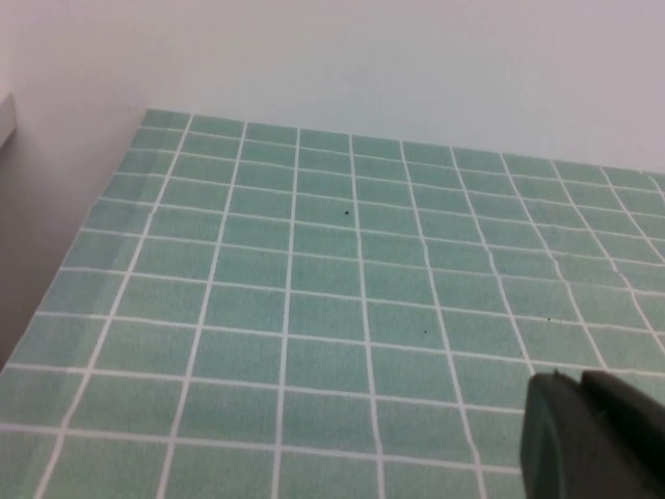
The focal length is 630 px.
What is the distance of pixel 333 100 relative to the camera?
536mm

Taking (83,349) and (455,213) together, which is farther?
(455,213)

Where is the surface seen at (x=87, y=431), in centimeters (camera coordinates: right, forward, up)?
(-10.6, 28.1, -7.4)

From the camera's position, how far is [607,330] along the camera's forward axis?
0.396 metres

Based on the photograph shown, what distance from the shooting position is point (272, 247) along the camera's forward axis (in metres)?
0.408

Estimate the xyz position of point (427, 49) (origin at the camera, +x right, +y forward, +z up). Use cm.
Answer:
(8.0, 51.2, 17.3)

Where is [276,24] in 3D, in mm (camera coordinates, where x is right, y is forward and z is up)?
(-41, 496, 187)

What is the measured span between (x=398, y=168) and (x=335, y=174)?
5.7cm

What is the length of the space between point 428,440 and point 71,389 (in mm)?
171

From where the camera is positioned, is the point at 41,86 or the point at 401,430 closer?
the point at 401,430

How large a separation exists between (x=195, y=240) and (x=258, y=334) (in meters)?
0.090

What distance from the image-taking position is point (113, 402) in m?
0.295

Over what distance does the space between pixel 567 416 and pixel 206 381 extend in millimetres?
244

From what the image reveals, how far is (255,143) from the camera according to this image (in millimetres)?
512

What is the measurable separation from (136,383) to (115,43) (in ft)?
1.029

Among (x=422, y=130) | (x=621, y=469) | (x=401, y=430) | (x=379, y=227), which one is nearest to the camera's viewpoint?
(x=621, y=469)

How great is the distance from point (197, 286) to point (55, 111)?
27.0 centimetres

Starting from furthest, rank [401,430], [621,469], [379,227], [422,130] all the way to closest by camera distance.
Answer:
[422,130] > [379,227] > [401,430] > [621,469]

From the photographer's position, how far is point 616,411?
94mm

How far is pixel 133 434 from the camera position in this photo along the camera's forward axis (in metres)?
0.284

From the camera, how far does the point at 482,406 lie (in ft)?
1.080

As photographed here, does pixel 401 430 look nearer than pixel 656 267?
Yes

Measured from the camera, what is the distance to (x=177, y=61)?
51.3 centimetres
